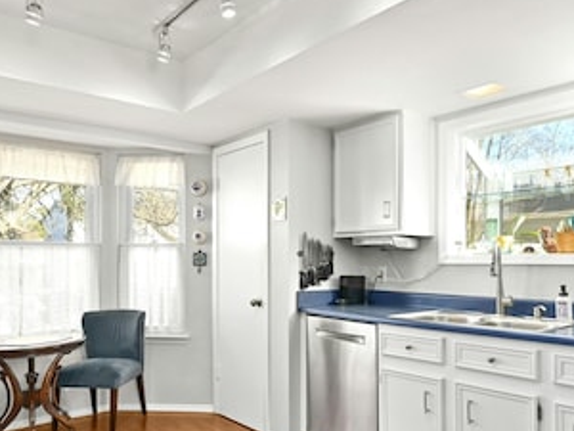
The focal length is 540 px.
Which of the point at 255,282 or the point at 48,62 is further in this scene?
the point at 255,282

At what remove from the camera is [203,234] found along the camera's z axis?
4551 mm

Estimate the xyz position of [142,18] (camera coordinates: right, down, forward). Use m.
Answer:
(-0.80, -1.08, 3.15)

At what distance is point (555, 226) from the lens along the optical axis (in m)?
3.10

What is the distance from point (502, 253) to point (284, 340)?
153 cm

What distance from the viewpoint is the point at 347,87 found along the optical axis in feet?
10.2

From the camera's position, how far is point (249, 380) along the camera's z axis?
12.9 feet

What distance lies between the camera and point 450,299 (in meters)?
3.46

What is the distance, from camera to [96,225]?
14.4 feet

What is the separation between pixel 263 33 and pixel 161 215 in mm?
2094

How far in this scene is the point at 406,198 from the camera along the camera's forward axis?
137 inches

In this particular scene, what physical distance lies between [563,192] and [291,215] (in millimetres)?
1692

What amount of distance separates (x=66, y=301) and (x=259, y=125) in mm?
2035

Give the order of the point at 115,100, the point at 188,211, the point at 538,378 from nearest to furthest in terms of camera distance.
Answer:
the point at 538,378
the point at 115,100
the point at 188,211

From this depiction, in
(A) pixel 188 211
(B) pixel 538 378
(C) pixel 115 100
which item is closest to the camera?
(B) pixel 538 378

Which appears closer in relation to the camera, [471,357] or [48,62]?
[471,357]

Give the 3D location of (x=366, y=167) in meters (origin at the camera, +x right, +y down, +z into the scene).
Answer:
(0.55, -0.31, 3.73)

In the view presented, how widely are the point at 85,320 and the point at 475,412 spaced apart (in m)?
2.91

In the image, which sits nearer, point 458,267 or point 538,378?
point 538,378

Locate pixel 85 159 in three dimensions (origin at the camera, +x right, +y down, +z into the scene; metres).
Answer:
(-1.60, -0.42, 4.37)

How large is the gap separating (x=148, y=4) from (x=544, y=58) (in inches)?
80.1

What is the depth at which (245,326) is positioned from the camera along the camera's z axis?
4013mm

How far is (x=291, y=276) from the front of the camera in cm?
368
